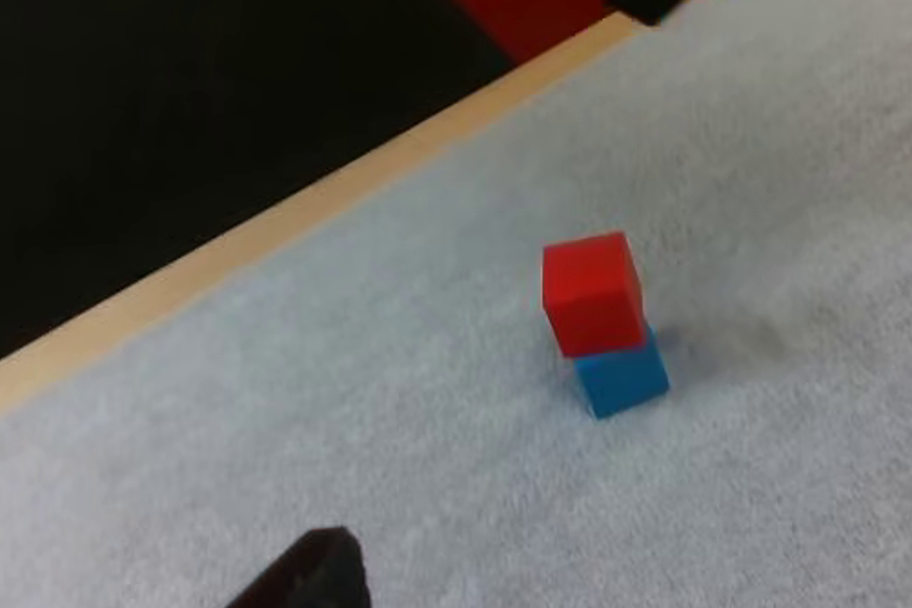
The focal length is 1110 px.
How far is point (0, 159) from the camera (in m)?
0.837
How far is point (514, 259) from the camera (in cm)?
63.2
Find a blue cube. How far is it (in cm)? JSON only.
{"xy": [619, 381], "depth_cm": 52.5}
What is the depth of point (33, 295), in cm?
73.1
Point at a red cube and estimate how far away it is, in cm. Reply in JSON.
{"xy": [592, 292], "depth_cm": 48.9}
